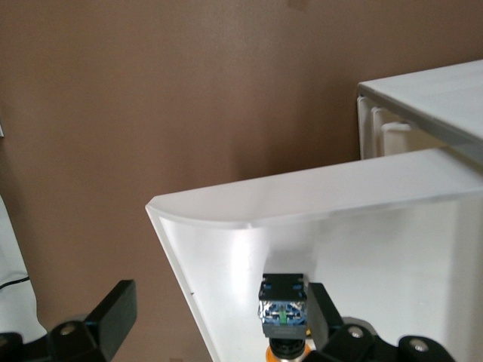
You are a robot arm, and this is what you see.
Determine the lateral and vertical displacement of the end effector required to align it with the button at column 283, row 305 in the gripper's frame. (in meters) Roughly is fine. Right by 0.04 m, down by 0.04 m.
